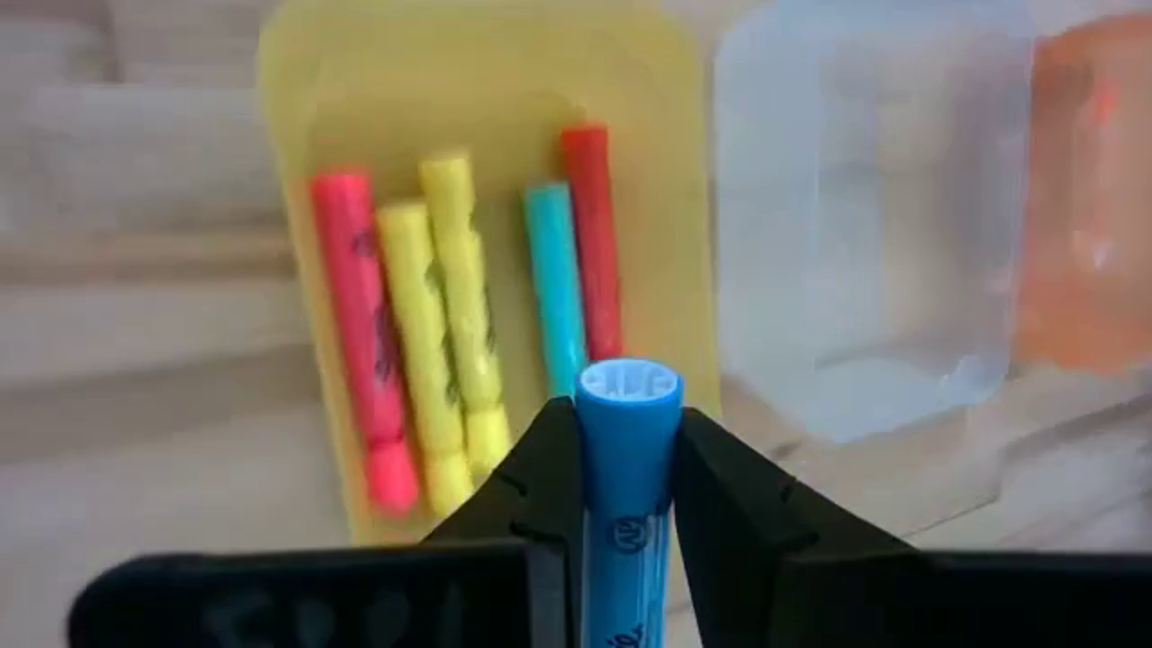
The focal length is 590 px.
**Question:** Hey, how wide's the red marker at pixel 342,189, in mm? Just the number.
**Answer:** 18

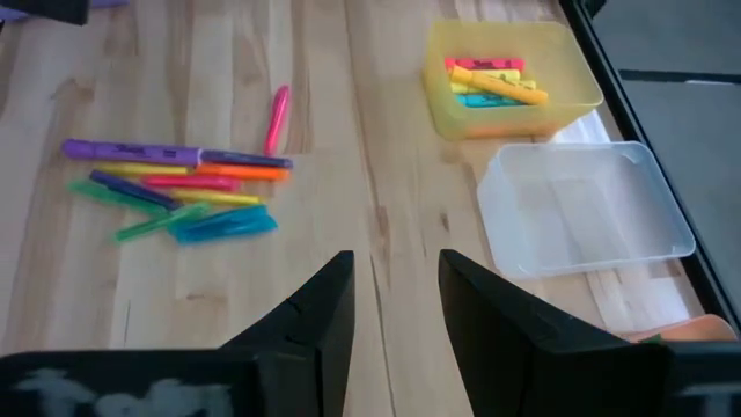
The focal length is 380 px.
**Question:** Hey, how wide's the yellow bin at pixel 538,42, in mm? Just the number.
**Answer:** 194

